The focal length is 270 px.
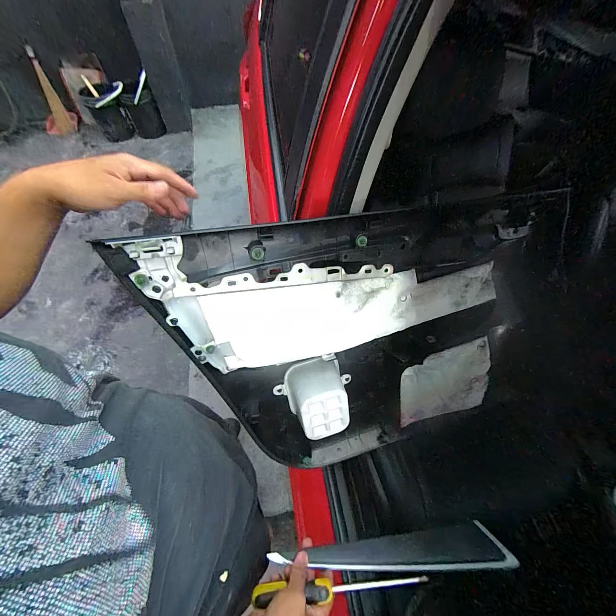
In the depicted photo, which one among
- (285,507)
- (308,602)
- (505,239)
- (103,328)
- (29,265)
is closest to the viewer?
(29,265)

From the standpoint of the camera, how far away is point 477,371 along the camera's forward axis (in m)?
0.66

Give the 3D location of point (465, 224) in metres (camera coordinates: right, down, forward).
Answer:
(0.308, -0.164, 0.537)

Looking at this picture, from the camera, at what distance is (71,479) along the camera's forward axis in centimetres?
20.8

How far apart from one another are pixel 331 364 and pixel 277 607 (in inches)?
14.25

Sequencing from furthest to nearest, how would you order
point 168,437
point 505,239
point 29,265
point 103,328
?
1. point 103,328
2. point 505,239
3. point 29,265
4. point 168,437

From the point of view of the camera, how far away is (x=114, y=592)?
0.599ft

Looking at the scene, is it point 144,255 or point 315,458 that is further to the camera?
point 315,458

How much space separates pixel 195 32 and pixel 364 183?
0.28m

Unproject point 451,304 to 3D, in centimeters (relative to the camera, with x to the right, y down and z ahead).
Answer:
(29.2, -0.8, 55.9)

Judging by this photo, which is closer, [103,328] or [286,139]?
[286,139]

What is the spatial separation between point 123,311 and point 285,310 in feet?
5.48

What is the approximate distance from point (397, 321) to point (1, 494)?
519 mm

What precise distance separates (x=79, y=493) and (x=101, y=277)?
2.12 m

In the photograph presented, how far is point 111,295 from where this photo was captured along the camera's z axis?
5.909ft

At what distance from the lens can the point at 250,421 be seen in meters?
0.60

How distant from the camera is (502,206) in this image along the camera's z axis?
0.54 m

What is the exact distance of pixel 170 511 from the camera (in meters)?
0.26

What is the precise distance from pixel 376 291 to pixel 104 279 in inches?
80.65

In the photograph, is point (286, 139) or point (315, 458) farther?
point (315, 458)

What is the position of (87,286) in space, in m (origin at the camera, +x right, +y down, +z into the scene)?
(-1.494, -0.147, 1.810)

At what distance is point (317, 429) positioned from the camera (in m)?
0.58

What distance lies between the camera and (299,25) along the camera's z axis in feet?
1.38
